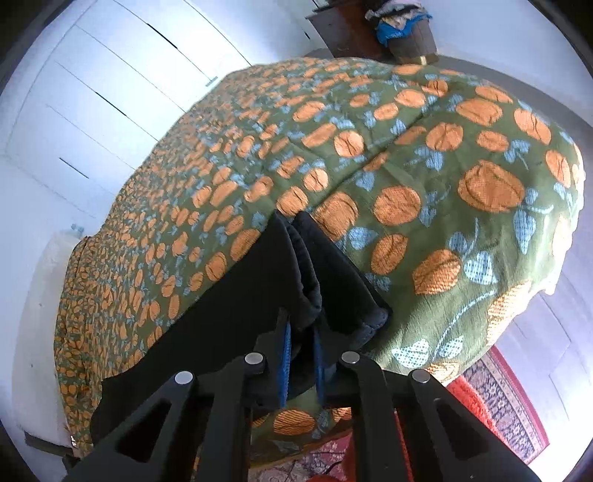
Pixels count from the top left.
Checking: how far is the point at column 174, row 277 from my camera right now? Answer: Maybe 12.8 in.
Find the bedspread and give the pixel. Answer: column 407, row 167
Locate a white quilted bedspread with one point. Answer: No white quilted bedspread in view, so I can't say.
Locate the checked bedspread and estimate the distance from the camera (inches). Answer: I'd need a view that shows the checked bedspread, and this one doesn't.
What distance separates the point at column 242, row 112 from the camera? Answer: 18.7 in from the camera.
